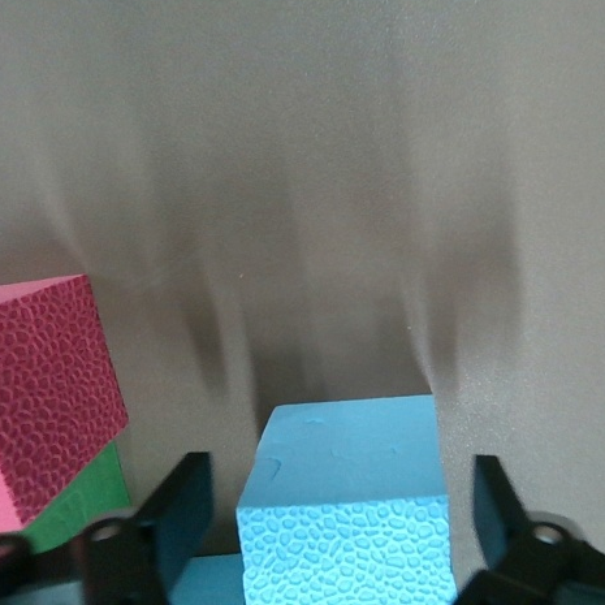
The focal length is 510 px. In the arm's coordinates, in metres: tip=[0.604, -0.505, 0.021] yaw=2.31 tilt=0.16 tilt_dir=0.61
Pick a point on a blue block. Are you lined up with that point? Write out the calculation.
Blue block: pixel (350, 502)
Spot straight below the gripper: (342, 489)
Error right in the image: about 0.005 m
Error up in the image: about 0.019 m (measured parallel to the ground, though from here the point appears below the landing spot)
Image right, in the arm's axes = (cos(yaw), sin(yaw)) = (cos(2.31), sin(2.31)) = (-0.674, 0.739)
Image up, in the arm's axes = (-sin(yaw), cos(yaw)) = (-0.739, -0.674)
Move = error right * image right + error up * image up = 0.005 * (-0.674, 0.739) + 0.019 * (-0.739, -0.674) = (-0.017, -0.009) m
Goal = tip + move = (0.604, -0.505) + (-0.017, -0.009) = (0.587, -0.514) m
Distance to move = sqrt((-0.017)^2 + (-0.009)^2) = 0.019 m
Lined up (within 0.02 m)? 0.019 < 0.02, so yes
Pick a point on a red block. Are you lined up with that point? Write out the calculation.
Red block: pixel (31, 397)
Spot straight below the gripper: (342, 489)
Error right in the image: about -0.089 m
Error up in the image: about 0.039 m
Image right, in the arm's axes = (cos(yaw), sin(yaw)) = (cos(2.31), sin(2.31)) = (-0.674, 0.739)
Image up, in the arm's axes = (-sin(yaw), cos(yaw)) = (-0.739, -0.674)
Move = error right * image right + error up * image up = -0.089 * (-0.674, 0.739) + 0.039 * (-0.739, -0.674) = (0.031, -0.092) m
Goal = tip + move = (0.604, -0.505) + (0.031, -0.092) = (0.635, -0.597) m
Distance to move = sqrt(0.031^2 + (-0.092)^2) = 0.097 m
Lined up (within 0.02 m)? 0.097 >= 0.02, so no
